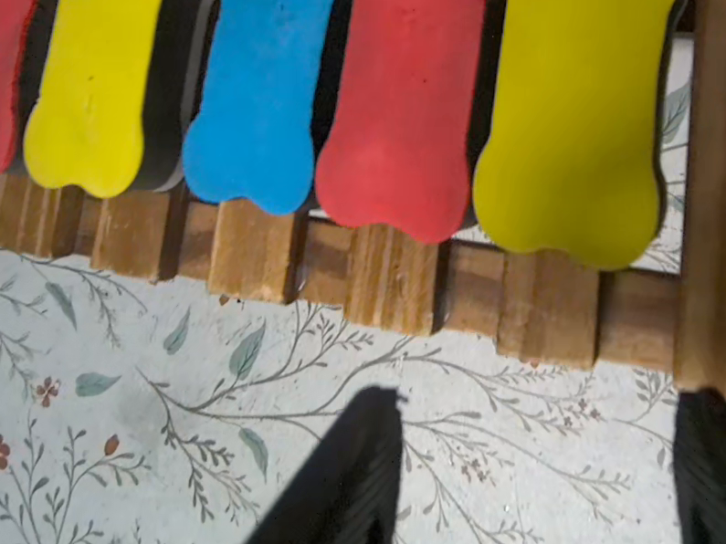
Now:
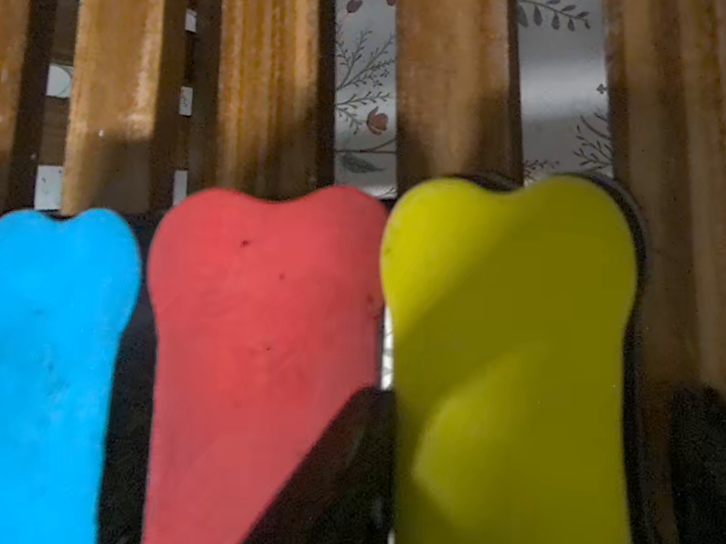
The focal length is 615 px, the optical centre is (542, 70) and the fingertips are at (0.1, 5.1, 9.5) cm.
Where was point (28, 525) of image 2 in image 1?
[262, 105]
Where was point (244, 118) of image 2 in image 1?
out of view
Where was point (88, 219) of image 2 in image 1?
out of view
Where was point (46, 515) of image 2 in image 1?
[275, 100]
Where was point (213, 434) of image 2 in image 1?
[374, 61]
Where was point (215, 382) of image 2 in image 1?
[377, 28]
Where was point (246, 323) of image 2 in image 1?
out of view
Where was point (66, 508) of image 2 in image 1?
[290, 97]
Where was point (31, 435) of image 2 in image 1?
[265, 50]
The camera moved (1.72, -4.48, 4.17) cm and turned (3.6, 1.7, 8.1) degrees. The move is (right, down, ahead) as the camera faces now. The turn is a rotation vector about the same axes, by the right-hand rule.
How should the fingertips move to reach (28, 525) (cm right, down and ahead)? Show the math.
Same point in image 1: (262, 105)
Lens distortion: small
With the camera's turn undone = (262, 105) rotated by (-3.6, -1.7, -8.1) degrees = (248, 186)
Shift in y = 186 − 525 = -339 px
Pixels from centre = 186 − 70 = 116 px
Depth = (focal length × move down − pixels from centre × move ahead) / shift = (615 × (-4.48) − 116 × 4.17) / (-339) = (-2755.2 − 483.72) / (-339) = -3238.92 / (-339) = 9.6 cm
Right of the camera ≈ -8.0 cm
Down from the camera ≈ 6.6 cm
From the fingertips = (right, down, depth) − fingertips = (-8.0, 6.6, 9.6) − (0.1, 5.1, 9.5) = (-8.1, 1.5, 0.1) cm
Between the fingers? no
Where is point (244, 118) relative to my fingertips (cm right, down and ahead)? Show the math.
Same point in image 1: out of view, so can't triangulate
Estimated depth ≈ 12.8 cm
Right of the camera = (x − centre x) × depth / focal length = (244 − 542) × 12.8 / 615 = -6.2 cm
Down from the camera = (y − centre y) × depth / focal length = (118 − 70) × 12.8 / 615 = 1.0 cm
From the fingertips = (right, down, depth) − fingertips = (-6.2, 1.0, 12.8) − (0.1, 5.1, 9.5) = (-6.3, -4.1, 3.3) cm
Between the fingers? no
